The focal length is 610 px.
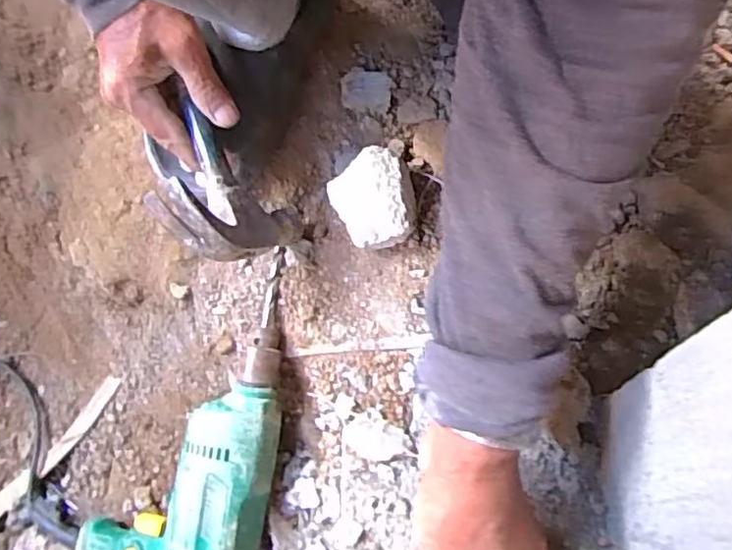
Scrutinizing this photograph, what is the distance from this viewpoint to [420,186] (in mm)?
509

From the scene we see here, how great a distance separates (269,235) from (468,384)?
22.1 cm

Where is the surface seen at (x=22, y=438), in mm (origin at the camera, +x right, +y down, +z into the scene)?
(-348, 165, 630)

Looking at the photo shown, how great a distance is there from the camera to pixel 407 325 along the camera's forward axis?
0.46 meters

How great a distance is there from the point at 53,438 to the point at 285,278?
0.31 meters

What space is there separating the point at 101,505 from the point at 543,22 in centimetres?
56.9

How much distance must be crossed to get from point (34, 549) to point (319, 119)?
480mm

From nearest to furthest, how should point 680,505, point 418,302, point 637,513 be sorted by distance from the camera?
point 680,505, point 637,513, point 418,302

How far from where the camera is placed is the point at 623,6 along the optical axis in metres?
0.22

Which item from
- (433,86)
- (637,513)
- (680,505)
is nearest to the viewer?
(680,505)

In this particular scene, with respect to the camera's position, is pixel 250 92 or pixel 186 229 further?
pixel 250 92

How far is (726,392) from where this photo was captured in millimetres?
241

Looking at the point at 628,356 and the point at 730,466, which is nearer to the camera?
the point at 730,466

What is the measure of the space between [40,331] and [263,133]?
0.32m

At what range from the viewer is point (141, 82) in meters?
0.43

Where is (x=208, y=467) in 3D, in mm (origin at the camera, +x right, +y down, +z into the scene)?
(-120, 147, 468)

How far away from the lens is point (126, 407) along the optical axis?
1.918ft

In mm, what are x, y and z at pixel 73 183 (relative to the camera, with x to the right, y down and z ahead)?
(-277, -87, 584)

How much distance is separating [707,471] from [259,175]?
404 millimetres

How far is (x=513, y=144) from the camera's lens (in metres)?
0.25

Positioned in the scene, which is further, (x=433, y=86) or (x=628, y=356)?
(x=433, y=86)

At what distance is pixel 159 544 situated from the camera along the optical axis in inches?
19.71

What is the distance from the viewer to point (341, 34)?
1.903 ft
